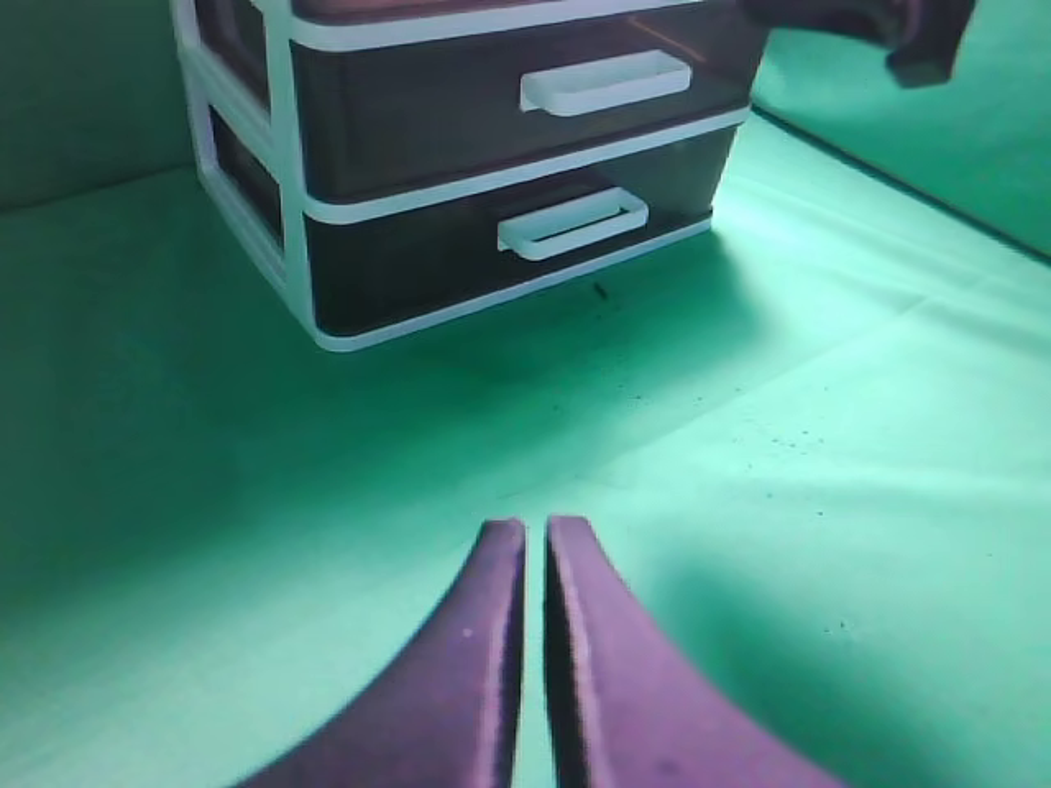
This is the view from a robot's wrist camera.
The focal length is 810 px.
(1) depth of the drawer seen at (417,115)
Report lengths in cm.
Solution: 41.0 cm
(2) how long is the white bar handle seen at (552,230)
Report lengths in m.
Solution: 0.103 m
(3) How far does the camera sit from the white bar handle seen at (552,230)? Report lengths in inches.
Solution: 19.8 in
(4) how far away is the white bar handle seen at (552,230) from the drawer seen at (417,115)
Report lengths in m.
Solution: 0.125 m
